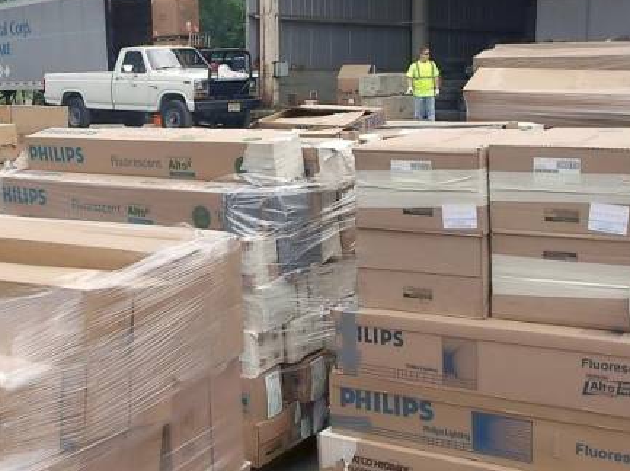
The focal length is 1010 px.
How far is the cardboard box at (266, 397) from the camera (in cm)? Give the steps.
Edge pixels: (263, 372), (263, 420)
True span ≈ 21.6 cm
Apparent span = 420 - 372 = 48 px
Distance from the camera = focal length · true span / apparent span = 1010 · 21.6 / 48 = 454.5 cm
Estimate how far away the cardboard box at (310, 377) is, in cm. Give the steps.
Edge pixels: (311, 355), (310, 402)
True span ≈ 22.2 cm
Apparent span = √((311 - 310)² + (402 - 355)²) = 47 px
Distance from the camera = focal length · true span / apparent span = 1010 · 22.2 / 47 = 477.1 cm
